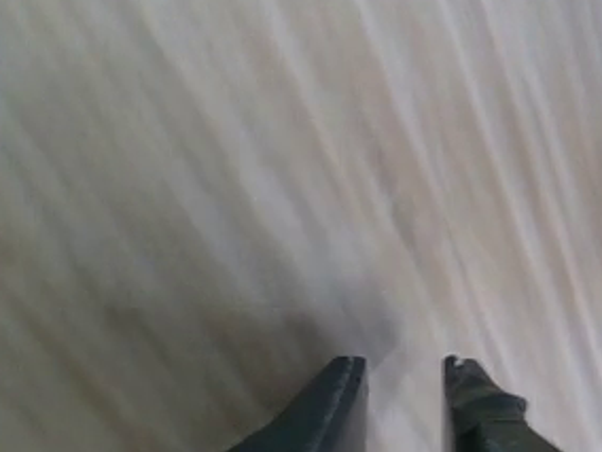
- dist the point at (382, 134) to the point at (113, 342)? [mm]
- About 58 mm apart.
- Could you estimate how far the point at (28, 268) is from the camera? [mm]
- Roughly 114 mm.
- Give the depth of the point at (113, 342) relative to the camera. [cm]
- It's roughly 12.3 cm from the lens.
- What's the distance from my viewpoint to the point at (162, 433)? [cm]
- 13.0 cm.
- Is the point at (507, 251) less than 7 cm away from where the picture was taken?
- nope
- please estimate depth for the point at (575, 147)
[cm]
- I'd say 18.2 cm.
